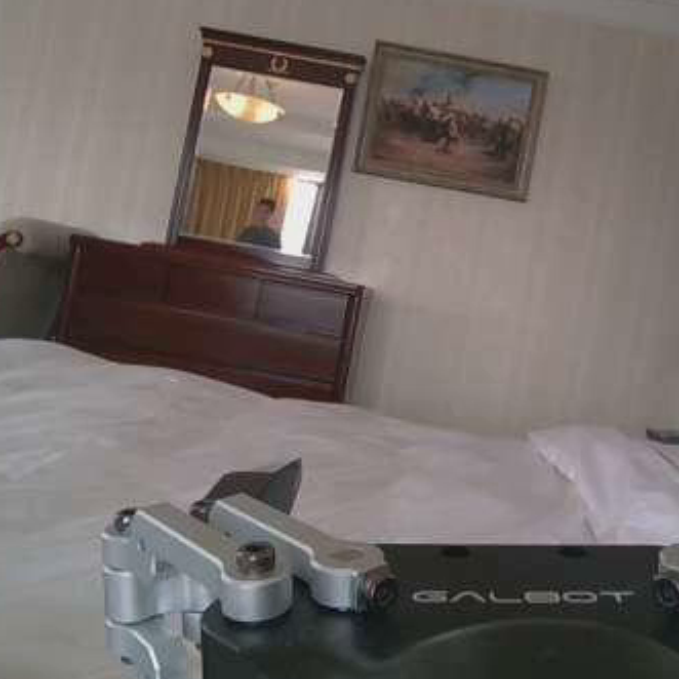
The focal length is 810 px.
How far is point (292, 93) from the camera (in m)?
3.621
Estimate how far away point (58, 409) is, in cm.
109.5
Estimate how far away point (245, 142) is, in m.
3.616
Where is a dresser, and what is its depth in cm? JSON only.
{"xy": [216, 314], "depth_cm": 316.4}
